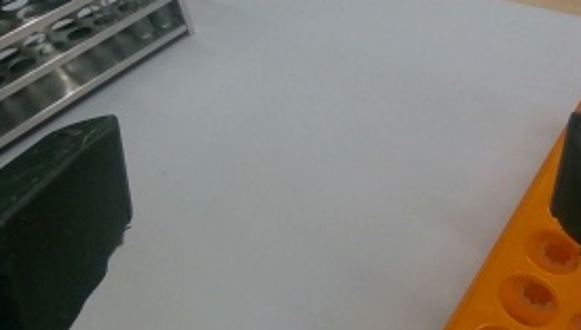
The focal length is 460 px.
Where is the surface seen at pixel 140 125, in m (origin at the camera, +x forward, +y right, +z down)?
(0.326, -0.105, -0.028)

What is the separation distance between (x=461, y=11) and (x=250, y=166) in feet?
0.734

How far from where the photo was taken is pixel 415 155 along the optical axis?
0.268m

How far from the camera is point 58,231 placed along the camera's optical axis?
70 millimetres

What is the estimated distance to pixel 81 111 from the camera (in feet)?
1.150

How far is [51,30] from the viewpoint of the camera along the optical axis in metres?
0.339

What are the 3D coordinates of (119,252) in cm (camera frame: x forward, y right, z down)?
(25.4, -9.2, 4.7)

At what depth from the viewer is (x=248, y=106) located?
32.2 cm

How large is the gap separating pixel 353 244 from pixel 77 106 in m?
0.244

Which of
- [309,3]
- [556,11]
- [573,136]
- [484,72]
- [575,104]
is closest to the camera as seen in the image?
[573,136]

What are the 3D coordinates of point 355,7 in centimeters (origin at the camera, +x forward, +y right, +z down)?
(39.5, 5.8, -13.9)

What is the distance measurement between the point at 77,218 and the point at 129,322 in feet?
0.557

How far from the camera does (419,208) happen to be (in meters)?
0.242

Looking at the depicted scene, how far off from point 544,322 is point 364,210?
0.366 ft

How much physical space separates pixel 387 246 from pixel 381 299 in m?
0.028

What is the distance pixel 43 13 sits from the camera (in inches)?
12.23

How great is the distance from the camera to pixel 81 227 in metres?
0.076

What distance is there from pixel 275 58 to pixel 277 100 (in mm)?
53

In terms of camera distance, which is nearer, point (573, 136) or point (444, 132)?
point (573, 136)

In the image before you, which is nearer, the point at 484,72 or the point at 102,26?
the point at 484,72

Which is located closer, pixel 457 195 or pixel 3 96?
pixel 457 195

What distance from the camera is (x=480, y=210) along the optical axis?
0.771ft

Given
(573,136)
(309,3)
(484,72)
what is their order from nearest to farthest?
(573,136)
(484,72)
(309,3)
